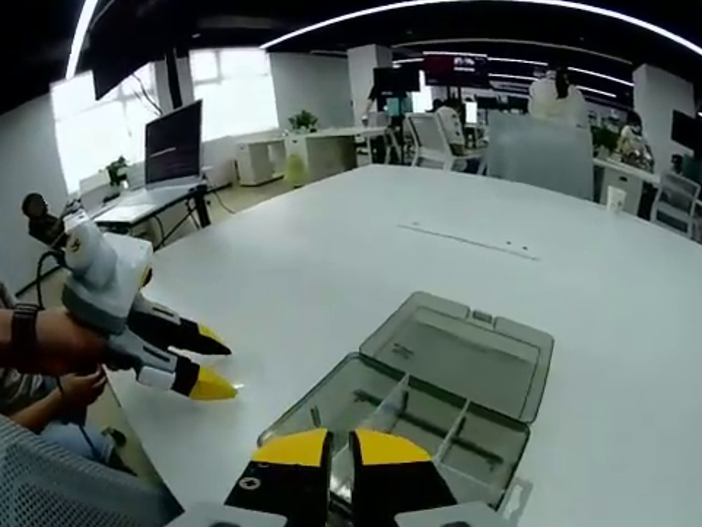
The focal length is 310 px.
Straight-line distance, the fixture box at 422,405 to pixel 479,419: 5 centimetres.
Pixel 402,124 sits 409 centimetres from the camera.
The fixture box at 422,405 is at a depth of 23 centimetres.
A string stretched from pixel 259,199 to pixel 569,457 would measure 404 centimetres.
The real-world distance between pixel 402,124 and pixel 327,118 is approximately 244 centimetres.
